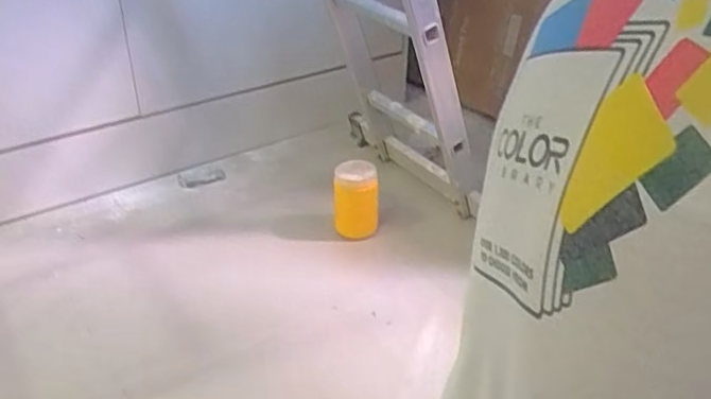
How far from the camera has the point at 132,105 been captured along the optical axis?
1.464m

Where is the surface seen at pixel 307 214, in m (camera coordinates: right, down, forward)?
(-0.110, 0.035, 1.537)

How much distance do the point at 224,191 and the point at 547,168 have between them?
1.274 metres

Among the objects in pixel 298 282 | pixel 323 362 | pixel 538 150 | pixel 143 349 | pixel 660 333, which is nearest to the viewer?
pixel 660 333

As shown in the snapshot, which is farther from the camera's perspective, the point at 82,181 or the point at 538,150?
the point at 82,181

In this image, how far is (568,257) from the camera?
377mm

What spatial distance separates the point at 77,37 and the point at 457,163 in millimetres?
815

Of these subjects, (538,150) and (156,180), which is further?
(156,180)

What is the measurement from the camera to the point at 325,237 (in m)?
1.495

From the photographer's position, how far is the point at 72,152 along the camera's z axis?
1.429 metres

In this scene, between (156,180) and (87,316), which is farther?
(156,180)

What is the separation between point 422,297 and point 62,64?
0.846 meters

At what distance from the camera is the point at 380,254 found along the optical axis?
1455 mm

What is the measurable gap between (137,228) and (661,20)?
1306mm

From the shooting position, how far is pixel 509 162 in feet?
1.488

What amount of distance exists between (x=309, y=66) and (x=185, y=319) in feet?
2.742

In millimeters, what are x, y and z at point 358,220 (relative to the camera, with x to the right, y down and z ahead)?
(6, 45, 1461)

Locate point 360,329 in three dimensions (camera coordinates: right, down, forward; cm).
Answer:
(1.0, 27.6, 143.0)

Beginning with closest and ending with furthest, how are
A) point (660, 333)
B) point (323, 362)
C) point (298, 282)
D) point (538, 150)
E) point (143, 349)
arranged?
1. point (660, 333)
2. point (538, 150)
3. point (143, 349)
4. point (323, 362)
5. point (298, 282)

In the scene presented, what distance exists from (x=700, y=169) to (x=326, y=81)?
1593mm

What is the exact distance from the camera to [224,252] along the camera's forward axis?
1.455 meters

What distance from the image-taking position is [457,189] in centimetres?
152.5

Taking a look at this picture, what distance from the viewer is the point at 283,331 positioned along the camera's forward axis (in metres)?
1.331
